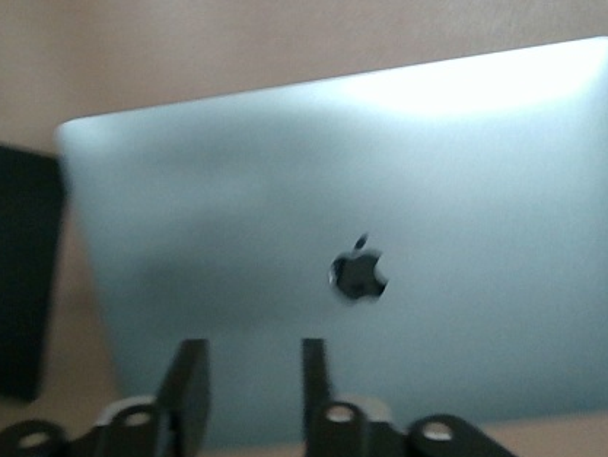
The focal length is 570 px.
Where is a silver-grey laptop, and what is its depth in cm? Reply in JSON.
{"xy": [242, 213], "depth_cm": 31.3}
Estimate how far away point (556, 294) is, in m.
0.310
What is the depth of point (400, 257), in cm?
31.2
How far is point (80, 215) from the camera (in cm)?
31.9
